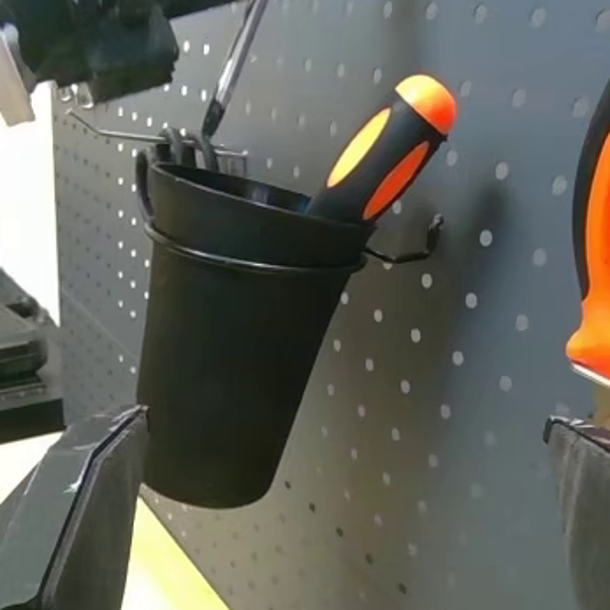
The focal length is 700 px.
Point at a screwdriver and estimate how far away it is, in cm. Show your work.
Pixel: (398, 141)
Edges: (334, 218), (444, 86)
Size in the image = √((444 - 334)² + (218 - 86)²) = 172 px
True size ≈ 5.3 cm
Depth = focal length · true size / size in the image = 700 · 5.3 / 172 = 21.6 cm
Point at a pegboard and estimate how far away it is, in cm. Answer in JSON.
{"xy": [398, 563], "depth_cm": 33.0}
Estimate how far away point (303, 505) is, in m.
0.390
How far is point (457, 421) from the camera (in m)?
0.285
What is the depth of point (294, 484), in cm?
39.3
